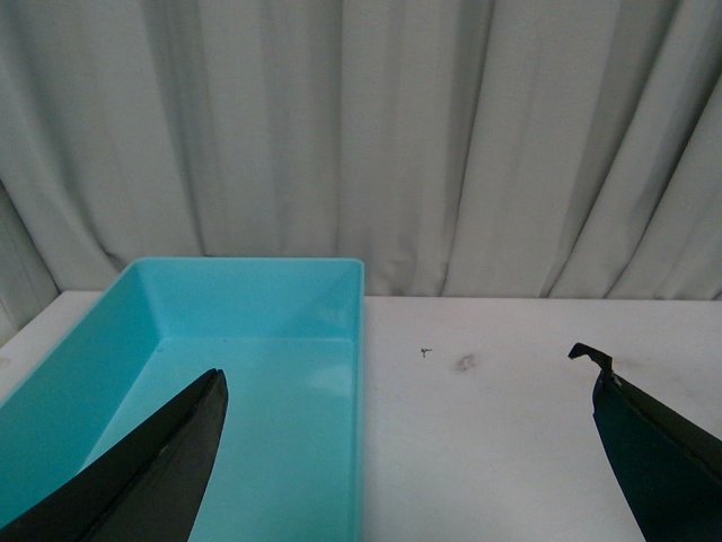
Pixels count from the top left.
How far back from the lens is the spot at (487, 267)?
56.0 centimeters
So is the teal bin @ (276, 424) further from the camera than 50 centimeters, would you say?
nope
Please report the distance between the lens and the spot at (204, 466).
8.9 centimeters
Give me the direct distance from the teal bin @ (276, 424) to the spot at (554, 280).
39.3 centimeters
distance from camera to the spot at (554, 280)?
58.3 centimeters
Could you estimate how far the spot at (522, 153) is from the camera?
46.1 centimeters
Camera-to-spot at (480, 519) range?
34.1 centimeters
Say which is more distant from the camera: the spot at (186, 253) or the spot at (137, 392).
the spot at (186, 253)
